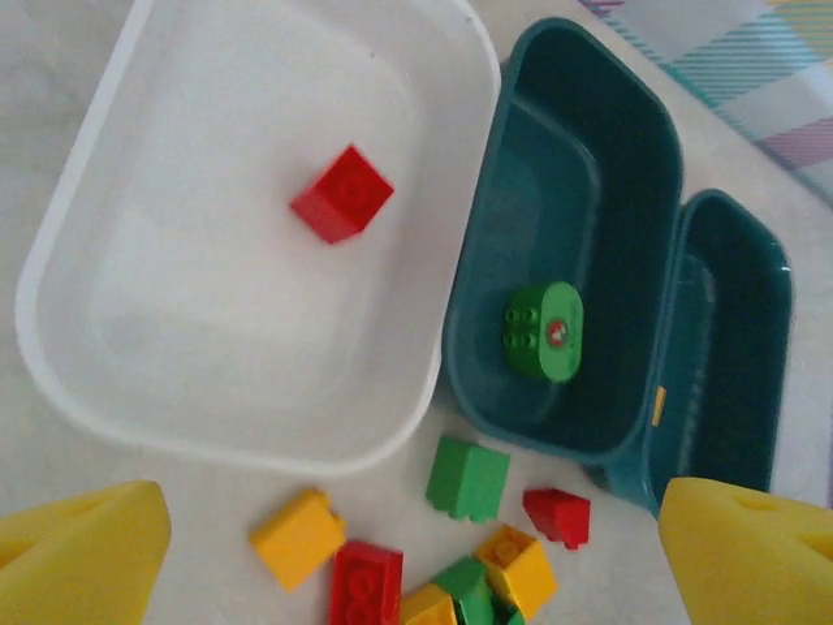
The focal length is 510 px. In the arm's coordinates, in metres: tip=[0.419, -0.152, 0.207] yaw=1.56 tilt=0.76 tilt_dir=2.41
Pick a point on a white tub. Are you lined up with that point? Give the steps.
White tub: pixel (260, 451)
Going straight down, the gripper lands at: (224, 424)
Offset right in the image ≈ 0.009 m
Offset up in the image ≈ -0.009 m
Image right, in the arm's axes = (cos(yaw), sin(yaw)) = (cos(1.56), sin(1.56)) = (0.011, 1.000)
Image up, in the arm's axes = (-sin(yaw), cos(yaw)) = (-1.000, 0.011)
Move = offset right × image right + offset up × image up = 0.009 × (0.011, 1.000) + (-0.009) × (-1.000, 0.011) = (0.009, 0.009) m
Goal = tip + move = (0.419, -0.152) + (0.009, 0.009) = (0.428, -0.143) m
Distance to move = √(0.009² + 0.009²) = 0.013 m
Lined up (within 0.02 m)? 0.013 < 0.02, so yes
